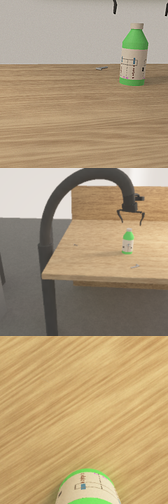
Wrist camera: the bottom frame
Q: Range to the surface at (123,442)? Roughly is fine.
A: 11 inches
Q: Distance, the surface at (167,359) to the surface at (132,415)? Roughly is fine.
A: 3 inches
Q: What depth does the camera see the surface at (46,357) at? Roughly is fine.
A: 11 inches
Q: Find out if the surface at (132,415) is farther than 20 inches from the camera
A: No
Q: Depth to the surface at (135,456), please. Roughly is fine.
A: 11 inches
